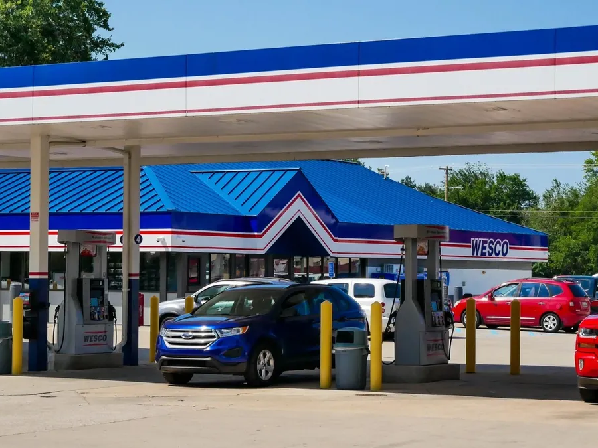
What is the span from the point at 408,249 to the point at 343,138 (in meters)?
2.33

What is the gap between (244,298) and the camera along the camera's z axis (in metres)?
17.7

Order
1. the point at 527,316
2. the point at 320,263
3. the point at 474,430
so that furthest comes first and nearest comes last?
the point at 320,263, the point at 527,316, the point at 474,430

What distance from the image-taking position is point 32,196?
18888 mm

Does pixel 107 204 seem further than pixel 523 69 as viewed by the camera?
Yes

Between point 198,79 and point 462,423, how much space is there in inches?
265

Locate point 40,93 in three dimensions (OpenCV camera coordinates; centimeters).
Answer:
(-405, -205, 1750)

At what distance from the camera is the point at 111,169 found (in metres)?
38.0

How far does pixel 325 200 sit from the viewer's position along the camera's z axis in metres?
41.8

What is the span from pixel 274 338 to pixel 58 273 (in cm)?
2065

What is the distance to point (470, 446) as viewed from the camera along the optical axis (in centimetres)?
1058

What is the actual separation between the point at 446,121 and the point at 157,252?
1909cm

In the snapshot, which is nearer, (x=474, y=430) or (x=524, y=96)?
(x=474, y=430)

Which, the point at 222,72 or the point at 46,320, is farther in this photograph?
the point at 46,320

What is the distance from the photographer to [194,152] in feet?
72.8

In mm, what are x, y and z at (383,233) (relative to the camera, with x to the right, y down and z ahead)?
(3136, 369, 41357)

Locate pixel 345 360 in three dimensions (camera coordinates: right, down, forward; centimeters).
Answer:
(68, 198, 1621)

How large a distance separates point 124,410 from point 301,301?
506 centimetres

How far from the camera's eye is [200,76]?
16.3m

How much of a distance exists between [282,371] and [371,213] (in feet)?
85.4

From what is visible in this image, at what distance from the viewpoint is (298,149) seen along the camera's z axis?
68.6 feet

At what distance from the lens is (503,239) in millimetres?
48256

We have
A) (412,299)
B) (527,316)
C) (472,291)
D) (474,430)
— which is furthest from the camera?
(472,291)
